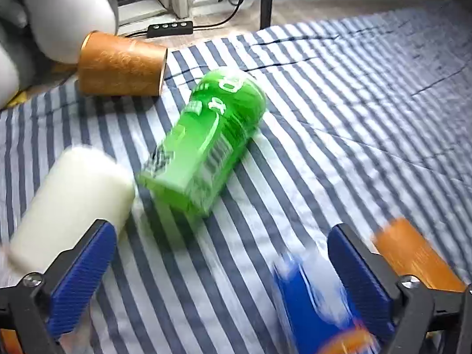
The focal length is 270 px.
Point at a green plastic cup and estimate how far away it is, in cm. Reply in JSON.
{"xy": [187, 171], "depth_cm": 18.4}
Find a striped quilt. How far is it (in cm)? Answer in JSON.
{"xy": [401, 113], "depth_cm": 28.4}
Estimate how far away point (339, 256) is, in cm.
9.7
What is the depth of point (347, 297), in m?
0.13
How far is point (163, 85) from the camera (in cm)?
30.2
